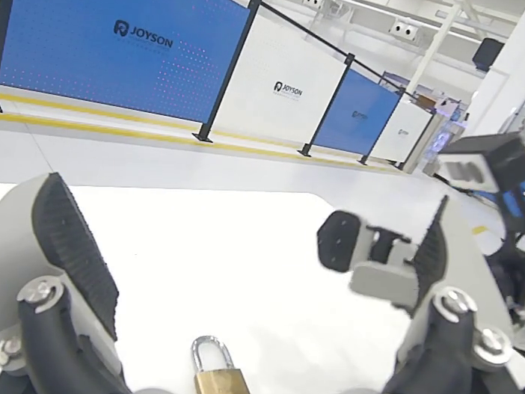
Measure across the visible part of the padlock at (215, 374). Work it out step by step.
Actual size ≈ 3.7 cm
Edge pixels: (194, 383), (235, 367)
Size in the image = sqrt((235 - 194)^2 + (383 - 367)^2) = 44 px
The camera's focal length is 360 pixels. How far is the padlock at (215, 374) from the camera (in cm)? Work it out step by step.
Depth = focal length * actual size / size in the image = 360 * 3.7 / 44 = 30.3 cm
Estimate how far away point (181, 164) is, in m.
2.243
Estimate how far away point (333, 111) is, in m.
3.905
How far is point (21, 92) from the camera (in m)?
1.939
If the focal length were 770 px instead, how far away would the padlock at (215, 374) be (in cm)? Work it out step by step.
Depth = focal length * actual size / size in the image = 770 * 3.7 / 44 = 64.8 cm
